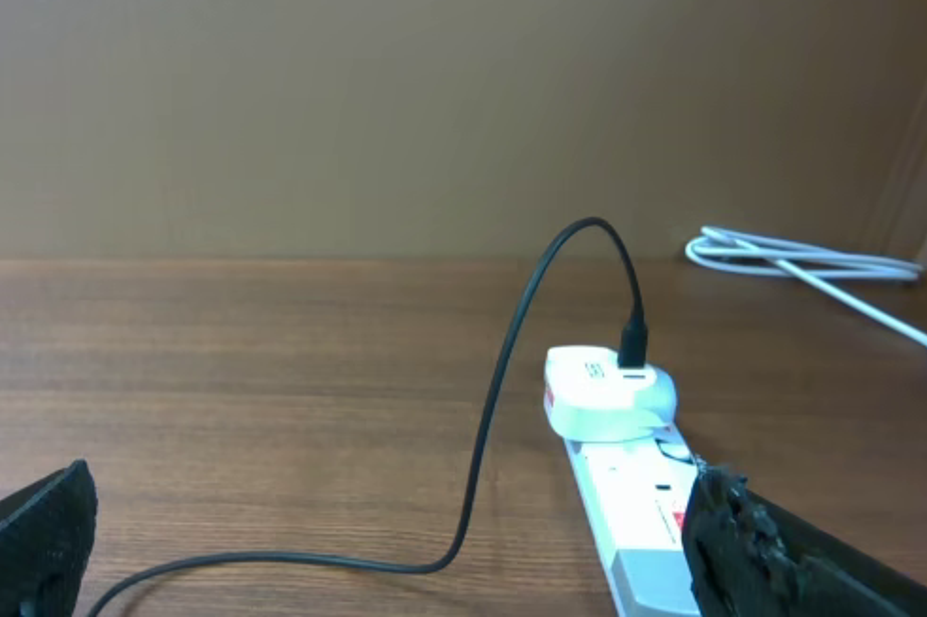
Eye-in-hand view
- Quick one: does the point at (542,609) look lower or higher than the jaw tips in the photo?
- lower
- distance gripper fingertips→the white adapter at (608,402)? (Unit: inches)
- 10.4 inches
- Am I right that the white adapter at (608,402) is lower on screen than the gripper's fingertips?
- no
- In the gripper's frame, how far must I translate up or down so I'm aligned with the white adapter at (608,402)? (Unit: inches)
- down: 5.0 inches
